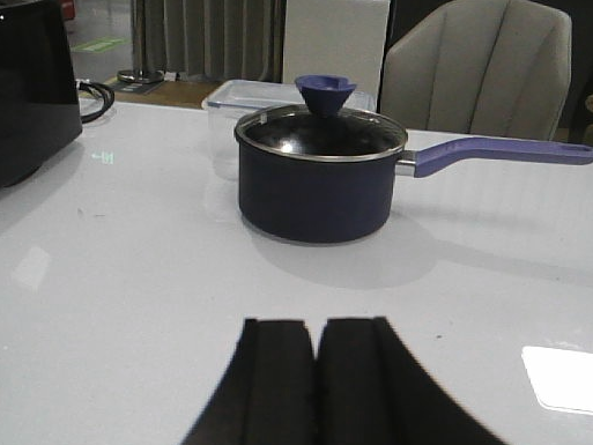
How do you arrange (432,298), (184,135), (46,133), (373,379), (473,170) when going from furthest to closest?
(184,135) > (473,170) > (46,133) > (432,298) > (373,379)

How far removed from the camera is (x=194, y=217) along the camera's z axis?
0.582m

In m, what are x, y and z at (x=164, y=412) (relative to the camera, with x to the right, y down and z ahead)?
(-0.079, 0.114, 0.348)

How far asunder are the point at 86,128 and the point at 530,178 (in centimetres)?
60.5

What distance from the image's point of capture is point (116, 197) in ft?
2.005

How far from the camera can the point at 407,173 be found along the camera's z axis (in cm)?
56.3

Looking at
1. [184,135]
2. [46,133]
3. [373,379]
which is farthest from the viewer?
[184,135]

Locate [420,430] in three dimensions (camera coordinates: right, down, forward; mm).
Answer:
(17, 29, 81)

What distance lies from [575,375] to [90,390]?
0.325 metres

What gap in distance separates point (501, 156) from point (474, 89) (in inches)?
43.19

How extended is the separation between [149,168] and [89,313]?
0.962ft

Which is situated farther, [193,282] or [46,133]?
[46,133]

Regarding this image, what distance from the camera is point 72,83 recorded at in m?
0.696

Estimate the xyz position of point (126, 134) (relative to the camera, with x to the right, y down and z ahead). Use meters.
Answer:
(-0.234, -0.121, 0.787)

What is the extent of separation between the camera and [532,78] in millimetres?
1399

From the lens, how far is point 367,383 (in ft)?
0.314

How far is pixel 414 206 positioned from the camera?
639 millimetres

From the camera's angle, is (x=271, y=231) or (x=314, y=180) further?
(x=271, y=231)

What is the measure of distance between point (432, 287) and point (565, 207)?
271mm

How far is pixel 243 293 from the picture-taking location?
0.466 m

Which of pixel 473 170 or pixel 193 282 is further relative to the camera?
pixel 473 170

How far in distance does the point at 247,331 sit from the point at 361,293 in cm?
37.7

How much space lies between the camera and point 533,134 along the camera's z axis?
4.477 ft
